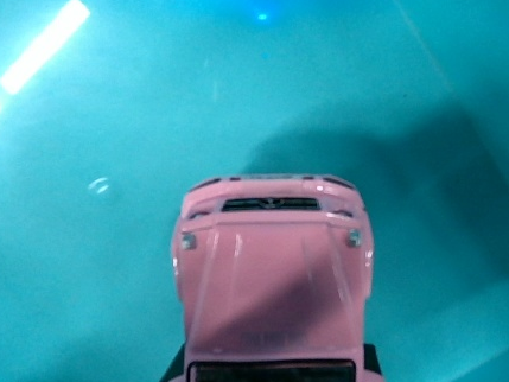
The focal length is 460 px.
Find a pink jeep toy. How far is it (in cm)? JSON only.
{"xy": [273, 250], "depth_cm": 10.8}
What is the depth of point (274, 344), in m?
0.112
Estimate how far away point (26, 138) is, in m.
0.147
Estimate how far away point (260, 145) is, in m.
0.155
